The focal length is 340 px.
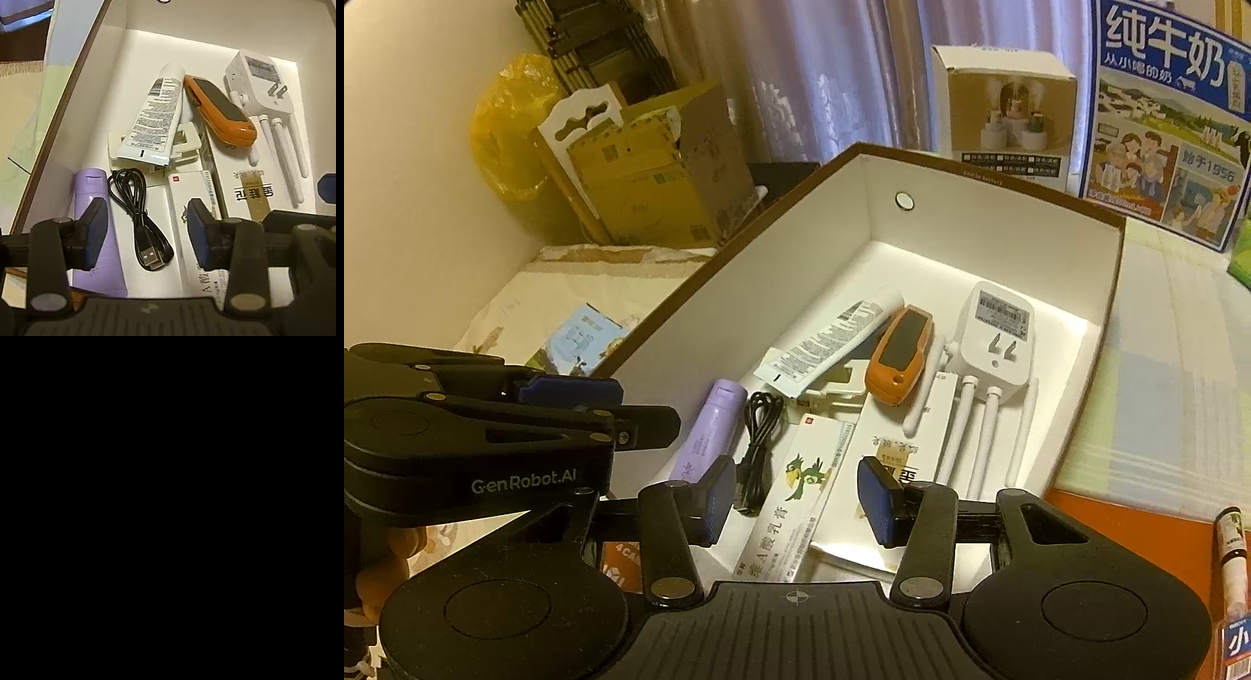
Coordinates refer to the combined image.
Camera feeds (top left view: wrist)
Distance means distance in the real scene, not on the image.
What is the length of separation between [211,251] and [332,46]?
317 millimetres

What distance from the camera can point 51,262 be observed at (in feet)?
0.259

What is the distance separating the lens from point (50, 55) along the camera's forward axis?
15.28 inches

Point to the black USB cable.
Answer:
(140, 212)

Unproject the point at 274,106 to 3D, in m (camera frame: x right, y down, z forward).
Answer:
(0.111, -0.061, 0.337)

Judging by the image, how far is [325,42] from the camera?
13.54 inches

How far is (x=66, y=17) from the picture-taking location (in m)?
0.425

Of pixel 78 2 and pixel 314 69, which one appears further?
pixel 78 2

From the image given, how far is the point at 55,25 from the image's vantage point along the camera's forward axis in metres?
0.416

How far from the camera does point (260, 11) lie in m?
0.367

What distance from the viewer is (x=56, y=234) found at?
96mm

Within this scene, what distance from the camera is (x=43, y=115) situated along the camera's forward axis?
1.126 feet

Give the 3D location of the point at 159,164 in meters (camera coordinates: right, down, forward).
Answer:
(-0.007, -0.003, 0.283)

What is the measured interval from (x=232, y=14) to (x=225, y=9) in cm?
1.1

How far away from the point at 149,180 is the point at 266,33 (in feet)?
0.800

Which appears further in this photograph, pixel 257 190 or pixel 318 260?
pixel 257 190

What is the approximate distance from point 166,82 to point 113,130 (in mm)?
74
